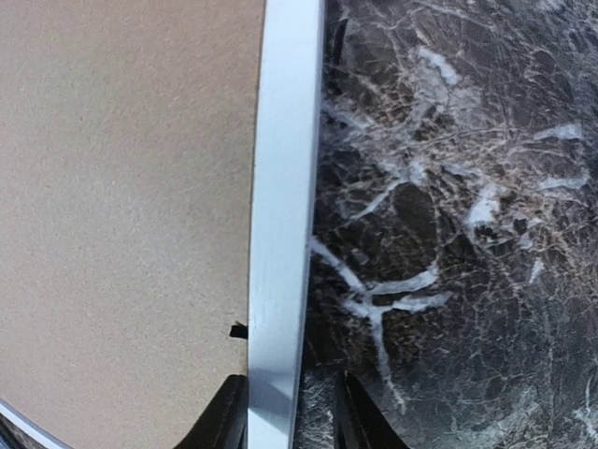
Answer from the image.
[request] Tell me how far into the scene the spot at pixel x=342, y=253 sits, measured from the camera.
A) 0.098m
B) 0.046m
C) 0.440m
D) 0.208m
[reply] A)
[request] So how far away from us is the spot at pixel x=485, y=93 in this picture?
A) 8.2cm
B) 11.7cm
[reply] A)
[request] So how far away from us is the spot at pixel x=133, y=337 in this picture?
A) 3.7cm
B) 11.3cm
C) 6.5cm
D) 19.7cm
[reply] B)
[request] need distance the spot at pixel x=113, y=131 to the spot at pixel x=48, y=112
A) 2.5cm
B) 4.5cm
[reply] B)
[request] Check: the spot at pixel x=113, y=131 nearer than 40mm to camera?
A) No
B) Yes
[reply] A)
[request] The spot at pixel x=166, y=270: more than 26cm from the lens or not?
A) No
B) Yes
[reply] A)
